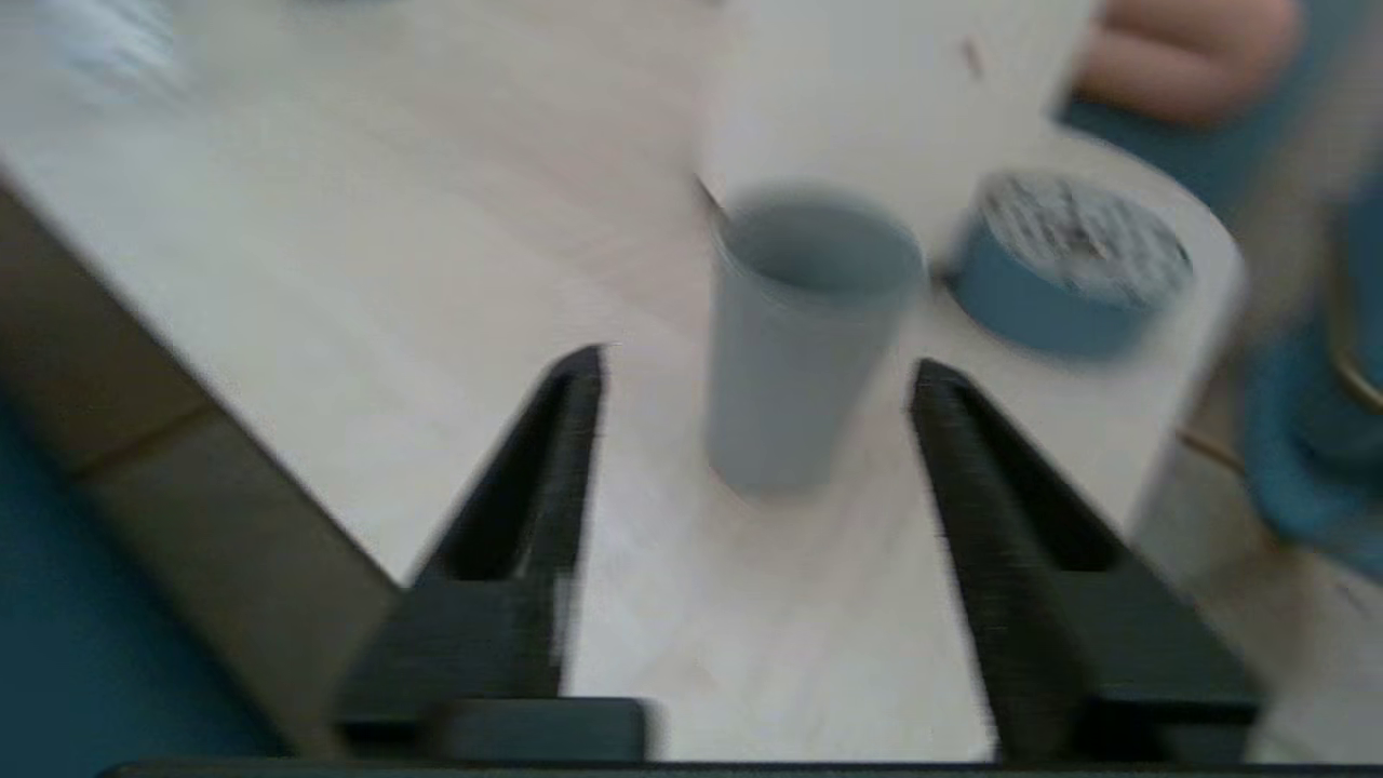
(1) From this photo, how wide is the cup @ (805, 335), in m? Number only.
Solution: 0.070
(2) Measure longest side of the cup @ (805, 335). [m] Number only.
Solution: 0.135
